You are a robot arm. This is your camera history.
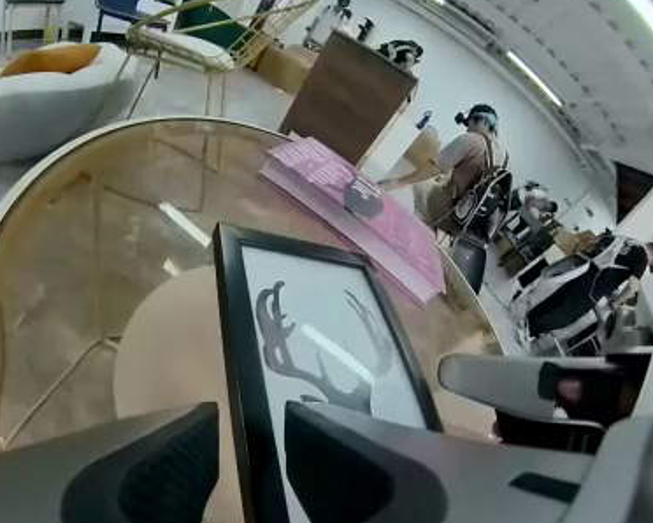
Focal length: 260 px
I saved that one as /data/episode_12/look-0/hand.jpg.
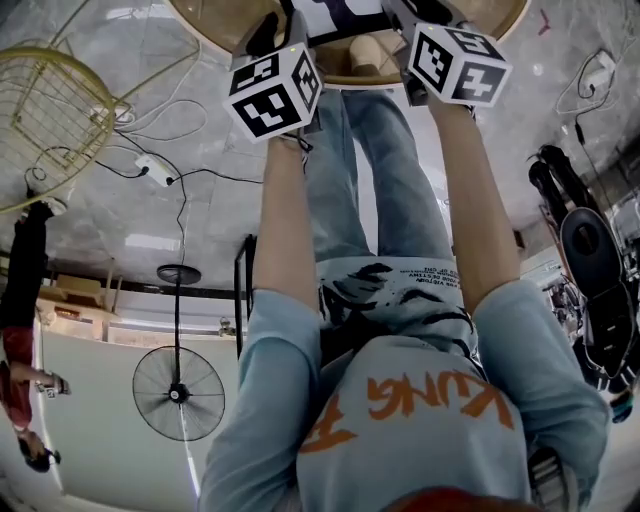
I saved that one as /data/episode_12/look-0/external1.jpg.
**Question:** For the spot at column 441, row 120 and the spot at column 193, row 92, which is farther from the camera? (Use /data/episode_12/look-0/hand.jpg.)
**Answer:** spot at column 441, row 120

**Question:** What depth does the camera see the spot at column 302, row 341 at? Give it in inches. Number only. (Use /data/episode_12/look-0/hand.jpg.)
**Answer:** 5.0

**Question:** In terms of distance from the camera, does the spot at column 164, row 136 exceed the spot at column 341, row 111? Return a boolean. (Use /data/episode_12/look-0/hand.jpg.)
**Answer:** false

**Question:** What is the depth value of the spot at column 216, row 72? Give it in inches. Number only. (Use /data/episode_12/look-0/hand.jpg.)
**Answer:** 23.0

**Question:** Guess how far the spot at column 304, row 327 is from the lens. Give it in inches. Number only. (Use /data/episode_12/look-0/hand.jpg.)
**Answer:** 5.2

